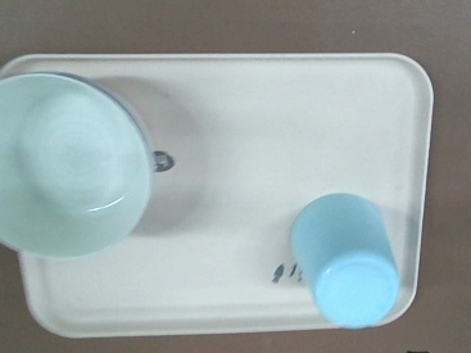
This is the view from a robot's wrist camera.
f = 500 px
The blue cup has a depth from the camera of 30.4 centimeters.
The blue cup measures 6.0 centimeters across.
